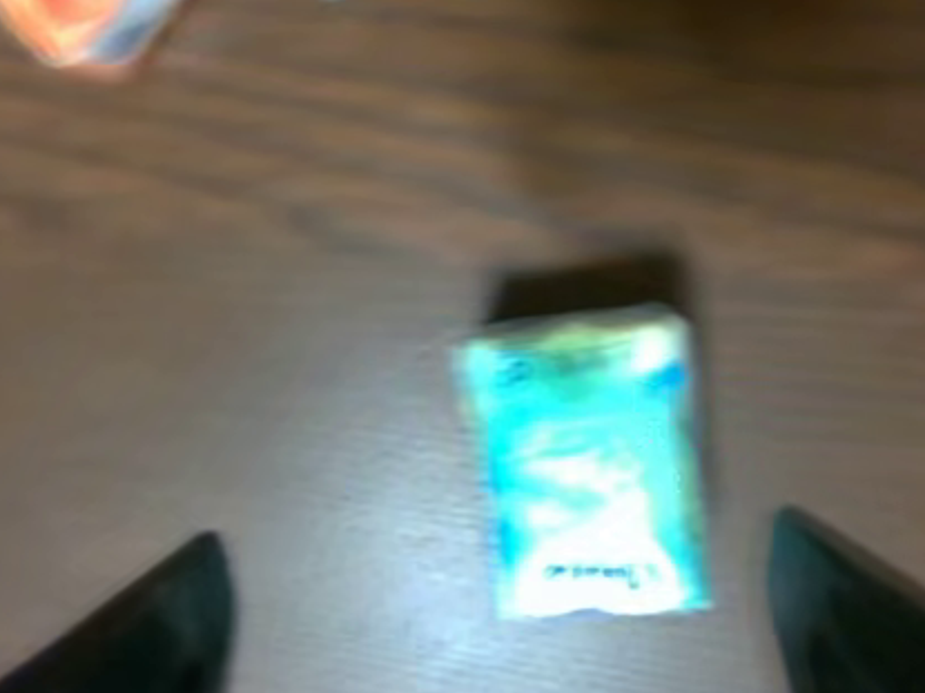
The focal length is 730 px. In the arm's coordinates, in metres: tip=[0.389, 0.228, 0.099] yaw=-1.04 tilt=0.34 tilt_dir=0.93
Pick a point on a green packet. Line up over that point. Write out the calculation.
Green packet: pixel (573, 379)
Where the gripper would land: (527, 429)
Gap right in the image ≈ 0.010 m
Gap up in the image ≈ 0.011 m
Image right, in the arm's axes = (cos(yaw), sin(yaw)) = (cos(-1.04), sin(-1.04)) = (0.506, -0.862)
Image up, in the arm's axes = (-sin(yaw), cos(yaw)) = (0.862, 0.506)
Move = gap right × image right + gap up × image up = 0.010 × (0.506, -0.862) + 0.011 × (0.862, 0.506) = (0.015, -0.003) m
New position = tip + move = (0.389, 0.228) + (0.015, -0.003) = (0.404, 0.225) m
Length of the move = √(0.015² + (-0.003)²) = 0.015 m
Lined up already (within 0.02 m)? 0.015 < 0.02, so yes
